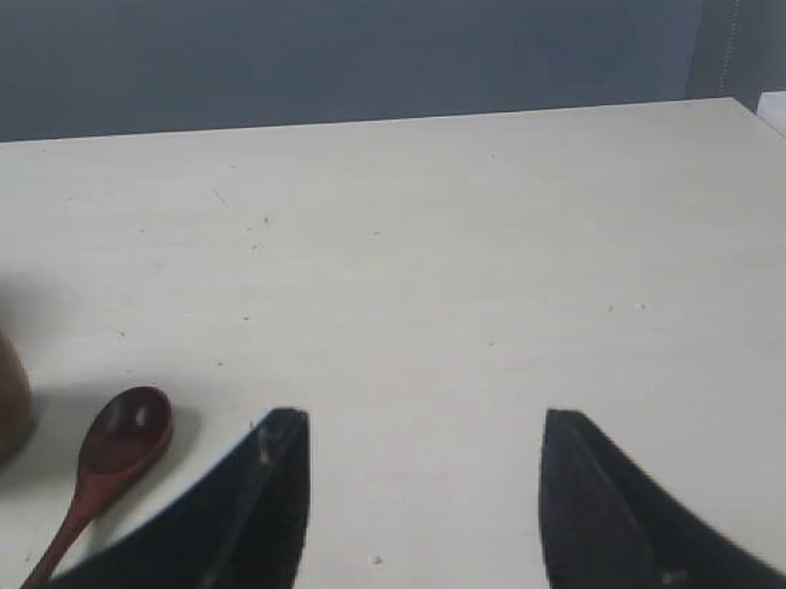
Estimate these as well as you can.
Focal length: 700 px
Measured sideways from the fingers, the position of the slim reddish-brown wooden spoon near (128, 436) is 13.9 centimetres left.
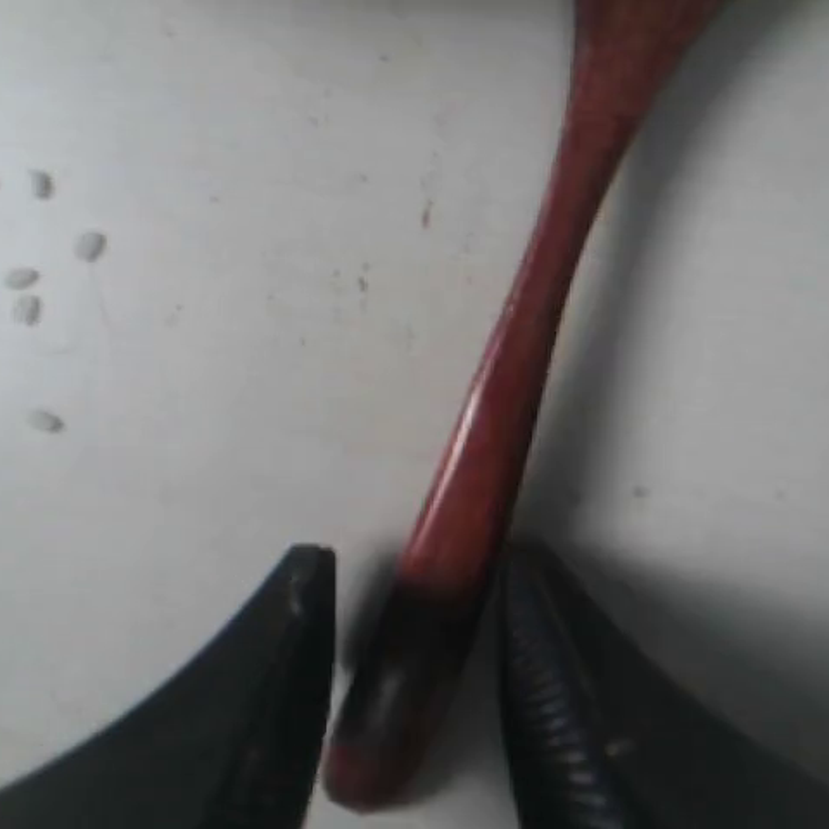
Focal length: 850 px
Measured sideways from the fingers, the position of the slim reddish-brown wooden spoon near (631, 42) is 2.8 centimetres right.
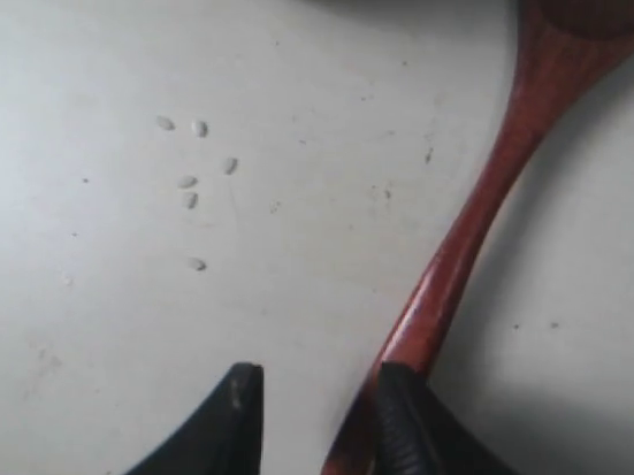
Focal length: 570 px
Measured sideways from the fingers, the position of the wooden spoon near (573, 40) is 5.8 centimetres right.
